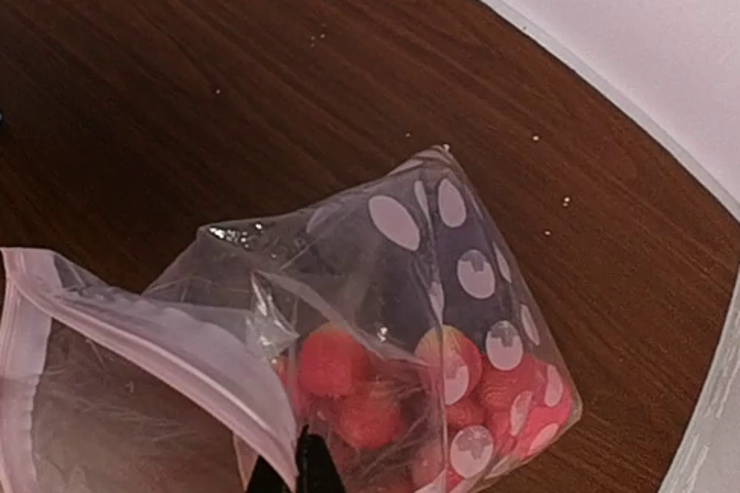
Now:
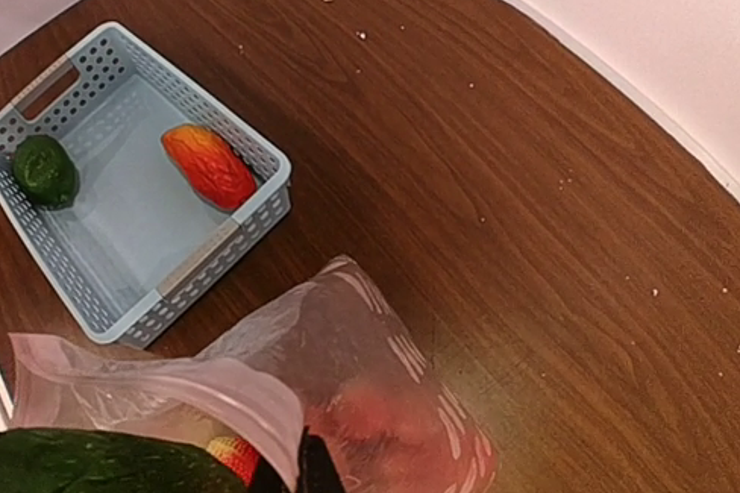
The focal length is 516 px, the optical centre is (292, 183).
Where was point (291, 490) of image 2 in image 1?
on the gripper
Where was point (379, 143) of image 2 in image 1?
[96, 29]
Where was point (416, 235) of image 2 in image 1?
[140, 122]
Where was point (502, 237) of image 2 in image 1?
[243, 108]
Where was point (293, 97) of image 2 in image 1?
[6, 0]
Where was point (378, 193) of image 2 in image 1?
[95, 83]
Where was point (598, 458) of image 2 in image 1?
hidden
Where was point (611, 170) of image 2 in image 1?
[375, 21]
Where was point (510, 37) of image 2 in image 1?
out of view
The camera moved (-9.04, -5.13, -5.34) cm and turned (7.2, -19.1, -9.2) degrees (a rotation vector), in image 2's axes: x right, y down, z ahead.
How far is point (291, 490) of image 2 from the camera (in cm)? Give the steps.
In image 1: it moves with the camera, so can't triangulate
Estimated depth ≈ 7.3 cm
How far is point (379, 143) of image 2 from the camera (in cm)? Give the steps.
In image 1: (96, 29)
Lens distortion: too large to triangulate
Estimated depth ≈ 49.6 cm
